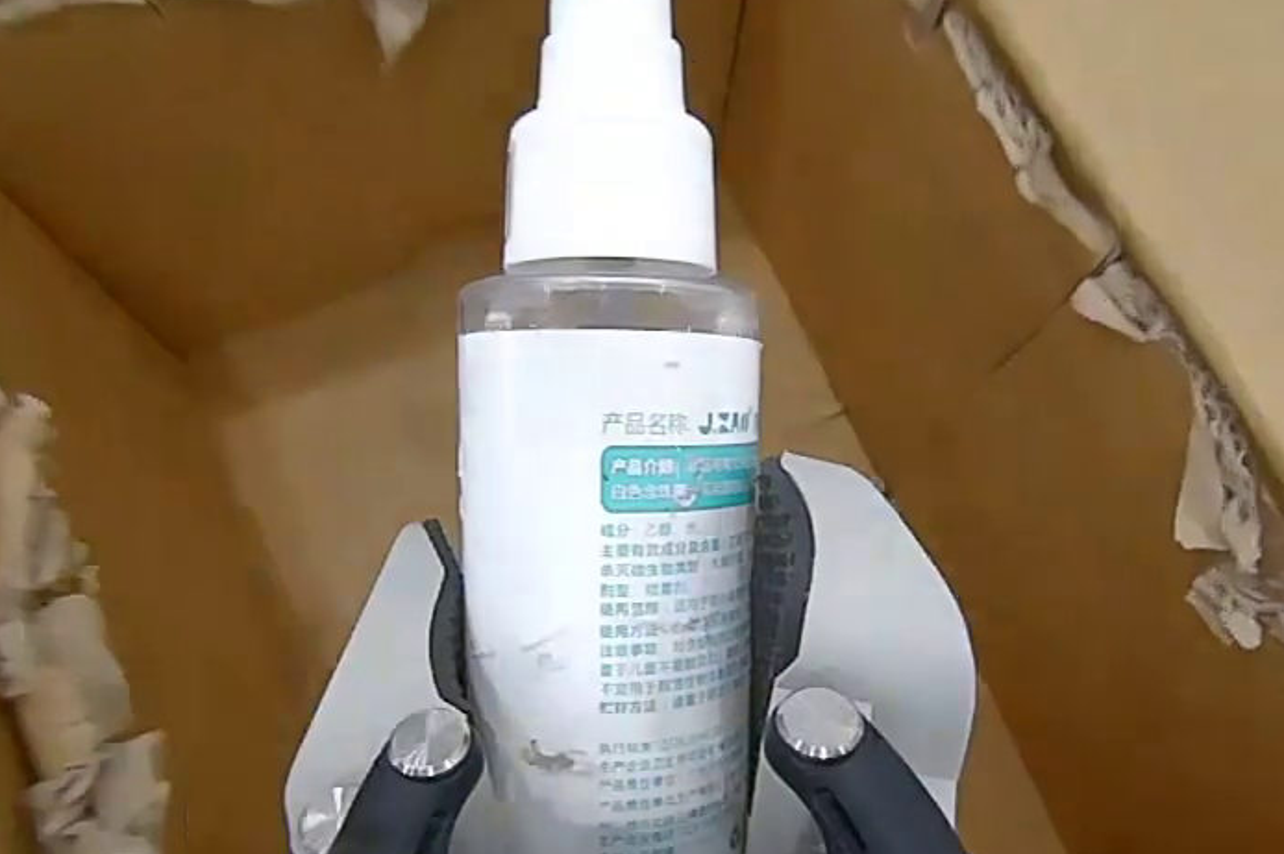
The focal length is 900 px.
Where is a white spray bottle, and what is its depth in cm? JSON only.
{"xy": [607, 370], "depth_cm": 10.1}
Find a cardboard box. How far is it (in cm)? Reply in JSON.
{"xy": [1133, 220], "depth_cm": 17.8}
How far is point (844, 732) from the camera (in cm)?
8.8
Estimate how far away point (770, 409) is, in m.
0.332
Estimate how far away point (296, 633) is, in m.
0.299
